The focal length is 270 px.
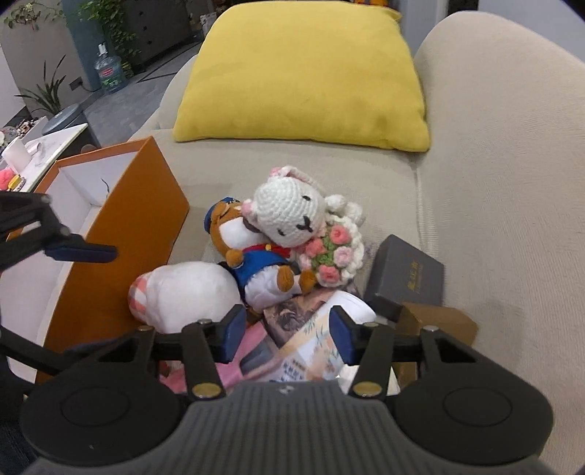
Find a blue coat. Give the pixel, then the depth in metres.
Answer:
(256, 263), 0.228 metres

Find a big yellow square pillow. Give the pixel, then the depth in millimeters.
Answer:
(304,73), 360 millimeters

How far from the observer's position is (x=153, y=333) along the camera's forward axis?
0.270 feet

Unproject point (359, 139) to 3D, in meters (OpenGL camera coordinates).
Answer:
(0.103, 0.162, -0.381)

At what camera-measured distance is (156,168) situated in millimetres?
266

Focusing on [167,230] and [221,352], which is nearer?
[221,352]

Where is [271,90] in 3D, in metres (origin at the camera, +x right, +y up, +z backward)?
(-0.029, 0.238, -0.371)

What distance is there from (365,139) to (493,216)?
0.764ft

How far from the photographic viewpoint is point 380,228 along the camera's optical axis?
0.314 metres

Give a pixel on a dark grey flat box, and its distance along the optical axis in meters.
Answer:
[406,270], 0.243 meters

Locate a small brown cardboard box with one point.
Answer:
(439, 322)

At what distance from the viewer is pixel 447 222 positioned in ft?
0.922

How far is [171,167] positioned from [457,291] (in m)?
0.444

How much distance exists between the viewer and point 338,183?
1.176ft

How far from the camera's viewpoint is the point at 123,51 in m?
1.971

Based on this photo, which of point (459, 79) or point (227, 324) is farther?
point (459, 79)

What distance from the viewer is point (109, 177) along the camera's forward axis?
0.295m

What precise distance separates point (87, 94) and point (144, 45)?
84.4 centimetres

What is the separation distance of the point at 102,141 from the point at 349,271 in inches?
75.47

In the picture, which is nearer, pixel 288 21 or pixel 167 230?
pixel 167 230

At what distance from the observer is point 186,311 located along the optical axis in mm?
196

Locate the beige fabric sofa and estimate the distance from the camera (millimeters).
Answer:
[494,183], 207 millimeters
